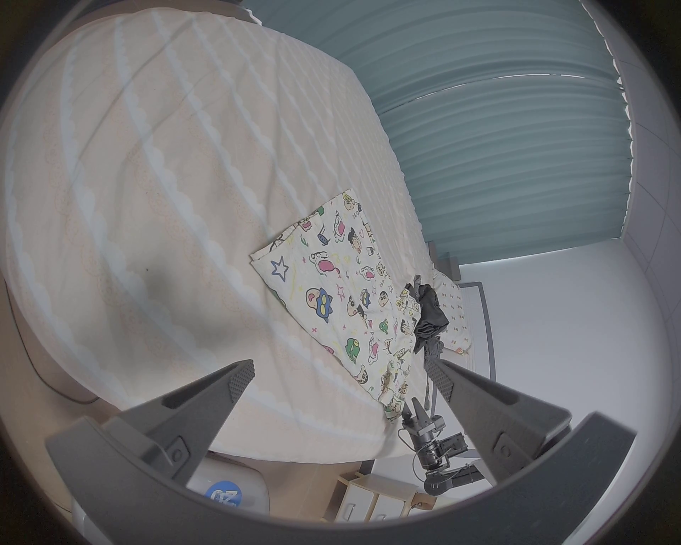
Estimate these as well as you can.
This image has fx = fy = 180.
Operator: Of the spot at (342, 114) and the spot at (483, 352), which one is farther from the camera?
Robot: The spot at (483, 352).
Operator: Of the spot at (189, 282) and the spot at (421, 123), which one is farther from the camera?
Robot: The spot at (421, 123).
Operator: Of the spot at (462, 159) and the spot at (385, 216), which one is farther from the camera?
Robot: The spot at (462, 159).
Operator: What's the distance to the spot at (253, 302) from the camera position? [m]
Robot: About 0.19 m.
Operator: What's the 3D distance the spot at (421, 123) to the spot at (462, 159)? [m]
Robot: About 0.42 m.
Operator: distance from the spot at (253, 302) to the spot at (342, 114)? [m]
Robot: About 0.62 m.
